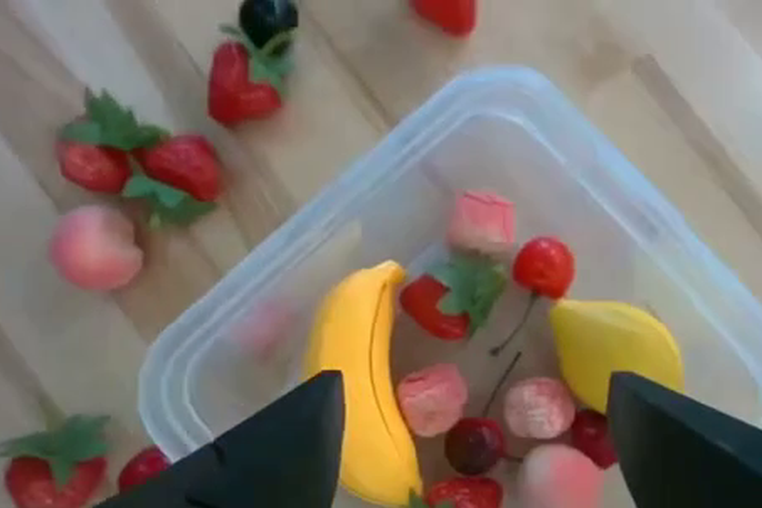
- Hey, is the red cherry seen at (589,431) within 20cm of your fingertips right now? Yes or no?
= yes
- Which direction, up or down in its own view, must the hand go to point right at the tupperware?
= up
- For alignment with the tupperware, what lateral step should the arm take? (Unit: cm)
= 1.4 right
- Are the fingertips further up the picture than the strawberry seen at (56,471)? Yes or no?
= yes
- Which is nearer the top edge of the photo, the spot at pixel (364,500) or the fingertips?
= the fingertips
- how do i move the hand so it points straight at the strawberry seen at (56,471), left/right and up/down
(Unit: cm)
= 15.8 left and 7.7 down
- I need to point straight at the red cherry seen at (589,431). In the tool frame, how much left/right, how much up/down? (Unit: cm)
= 4.9 right and 7.1 down
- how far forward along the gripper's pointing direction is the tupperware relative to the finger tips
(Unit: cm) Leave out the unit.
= 16.4
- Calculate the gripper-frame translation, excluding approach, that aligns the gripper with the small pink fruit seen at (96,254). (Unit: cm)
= 14.2 left and 0.1 up
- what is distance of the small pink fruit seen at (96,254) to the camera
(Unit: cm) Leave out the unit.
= 20.7
